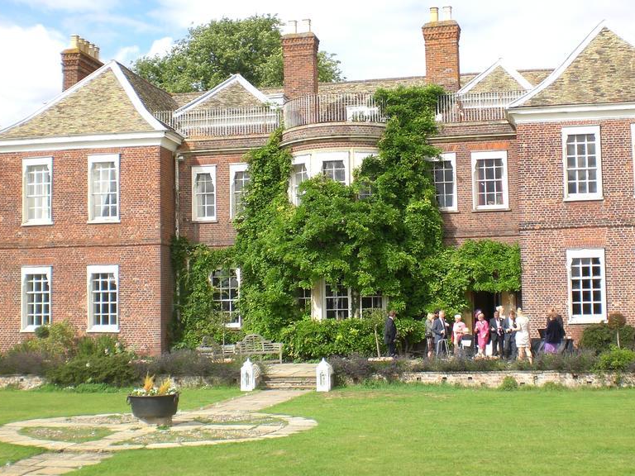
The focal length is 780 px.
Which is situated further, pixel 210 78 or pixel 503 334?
pixel 210 78

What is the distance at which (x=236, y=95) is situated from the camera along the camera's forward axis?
28.4 m

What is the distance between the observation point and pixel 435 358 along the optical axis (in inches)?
767

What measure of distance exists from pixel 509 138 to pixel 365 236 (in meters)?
5.78

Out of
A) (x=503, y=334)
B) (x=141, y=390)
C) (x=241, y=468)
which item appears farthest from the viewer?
(x=503, y=334)

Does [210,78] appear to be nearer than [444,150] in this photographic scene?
No

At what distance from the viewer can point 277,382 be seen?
1924 centimetres

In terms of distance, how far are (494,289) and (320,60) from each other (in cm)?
2842

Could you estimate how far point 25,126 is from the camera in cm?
2600

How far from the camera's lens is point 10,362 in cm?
2098

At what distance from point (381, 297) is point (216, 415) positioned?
9.93m

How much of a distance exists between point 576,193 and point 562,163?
37.5 inches

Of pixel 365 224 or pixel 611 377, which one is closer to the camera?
pixel 611 377

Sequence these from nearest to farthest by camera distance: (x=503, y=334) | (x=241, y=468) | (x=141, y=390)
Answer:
(x=241, y=468)
(x=141, y=390)
(x=503, y=334)

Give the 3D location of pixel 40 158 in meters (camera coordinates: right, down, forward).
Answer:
(-8.88, -2.56, 25.43)

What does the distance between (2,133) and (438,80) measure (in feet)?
47.4

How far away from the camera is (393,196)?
23.1 metres

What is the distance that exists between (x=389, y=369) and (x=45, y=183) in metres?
13.4

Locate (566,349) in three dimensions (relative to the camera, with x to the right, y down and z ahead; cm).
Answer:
(643, 287, 1998)

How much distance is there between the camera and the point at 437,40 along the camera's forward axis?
2632 cm

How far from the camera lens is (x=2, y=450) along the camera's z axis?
36.7 ft

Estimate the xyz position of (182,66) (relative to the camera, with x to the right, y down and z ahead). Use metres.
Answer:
(-8.11, -10.31, 47.35)

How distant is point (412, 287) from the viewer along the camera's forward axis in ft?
76.6
